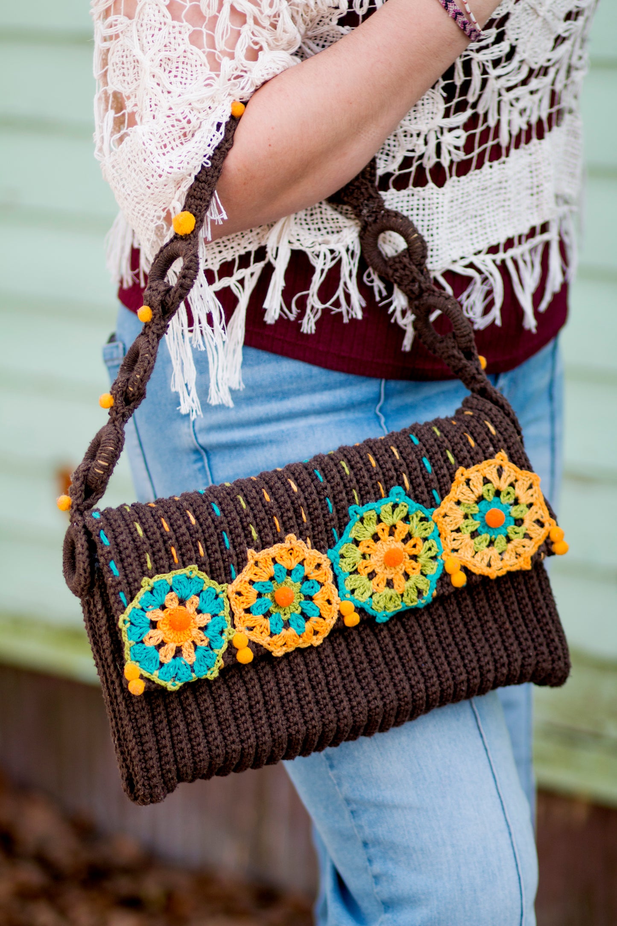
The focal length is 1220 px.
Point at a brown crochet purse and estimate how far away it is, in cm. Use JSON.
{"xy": [314, 562], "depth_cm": 85.9}
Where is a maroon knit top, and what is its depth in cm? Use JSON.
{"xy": [377, 326], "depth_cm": 92.6}
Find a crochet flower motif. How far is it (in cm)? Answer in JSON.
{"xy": [388, 555], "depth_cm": 86.9}
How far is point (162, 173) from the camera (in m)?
0.827
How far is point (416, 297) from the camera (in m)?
0.904
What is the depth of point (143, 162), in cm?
83.1
